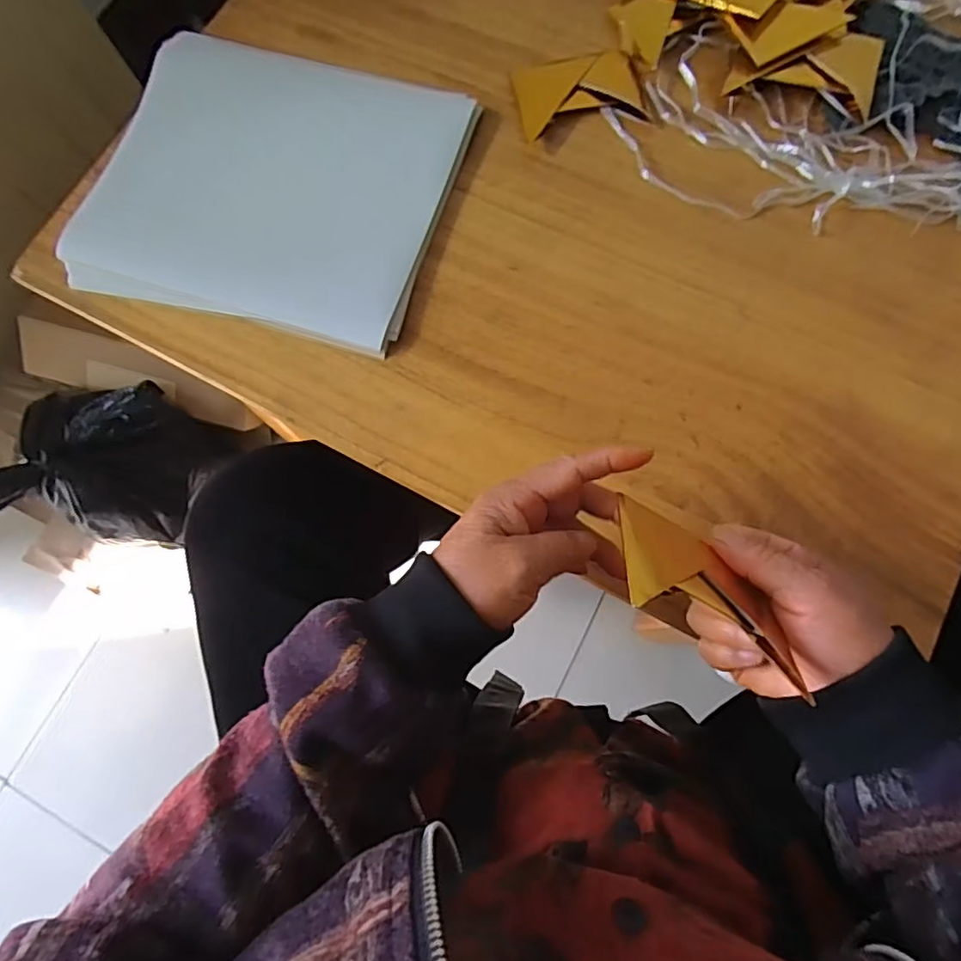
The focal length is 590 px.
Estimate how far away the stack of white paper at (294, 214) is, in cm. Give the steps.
Edges: (106, 163), (432, 236)
Physical size ≈ 25.0 cm
Size in pixels = sqrt((432 - 106)^2 + (236 - 163)^2) = 334 px
Depth = focal length * physical size / size in pixels = 590 * 25.0 / 334 = 44.2 cm
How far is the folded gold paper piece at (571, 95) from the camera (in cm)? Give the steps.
Edges: (516, 106), (638, 82)
Physical size ≈ 9.5 cm
Size in pixels = sqrt((638 - 516)^2 + (106 - 82)^2) = 124 px
Depth = focal length * physical size / size in pixels = 590 * 9.5 / 124 = 45.2 cm
